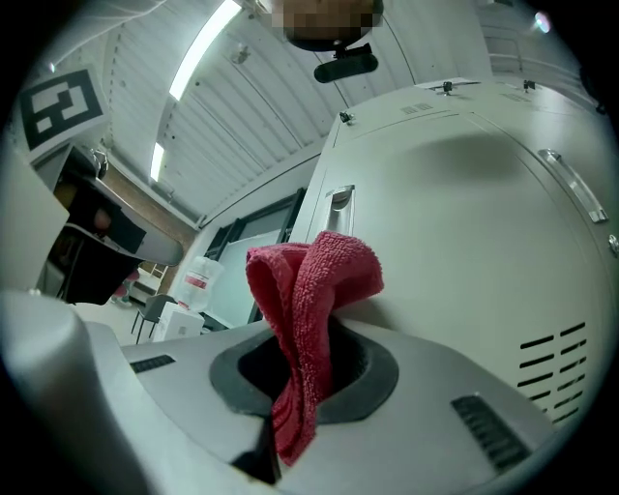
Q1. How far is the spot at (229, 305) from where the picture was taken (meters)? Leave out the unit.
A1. 1.59

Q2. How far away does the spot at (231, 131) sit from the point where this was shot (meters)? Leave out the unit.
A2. 1.50

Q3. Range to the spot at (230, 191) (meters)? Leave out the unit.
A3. 2.57

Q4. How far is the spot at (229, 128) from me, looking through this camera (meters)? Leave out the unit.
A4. 1.45

